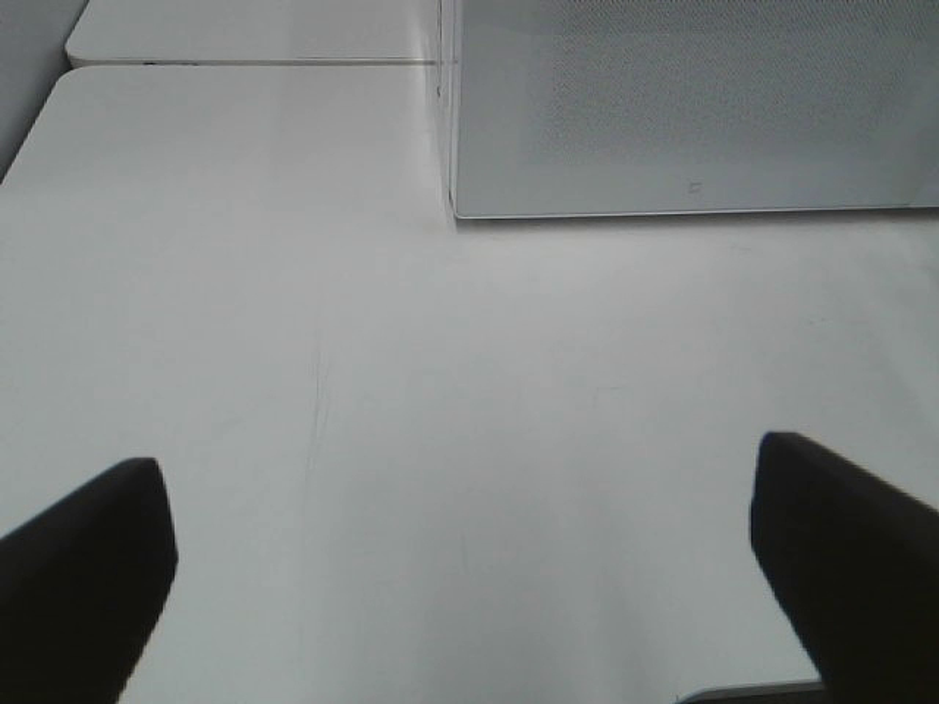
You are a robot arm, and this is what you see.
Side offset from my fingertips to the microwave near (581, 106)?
7.8 centimeters right
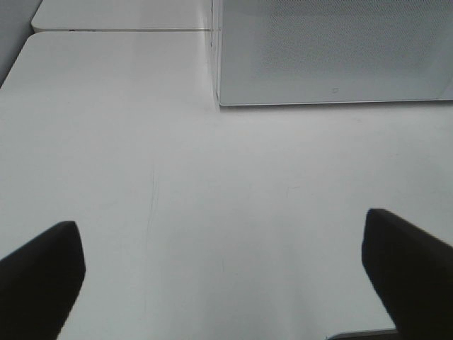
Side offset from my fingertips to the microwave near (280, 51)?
7.8 centimeters right
